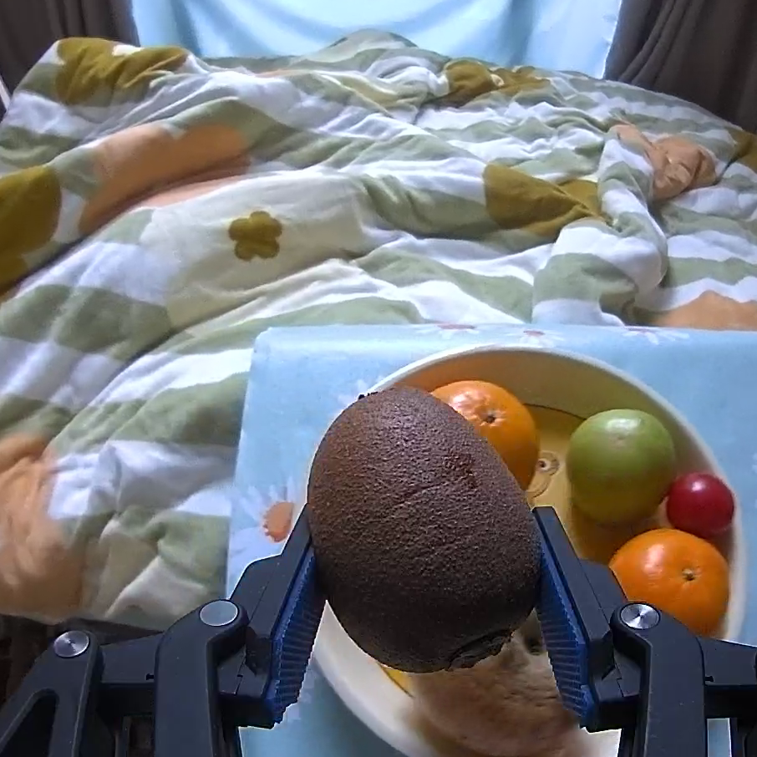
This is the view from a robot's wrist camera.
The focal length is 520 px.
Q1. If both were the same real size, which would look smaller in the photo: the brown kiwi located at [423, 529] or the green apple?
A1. The green apple

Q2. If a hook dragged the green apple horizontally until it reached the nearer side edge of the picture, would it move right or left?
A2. Right

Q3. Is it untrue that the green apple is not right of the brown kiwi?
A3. Yes

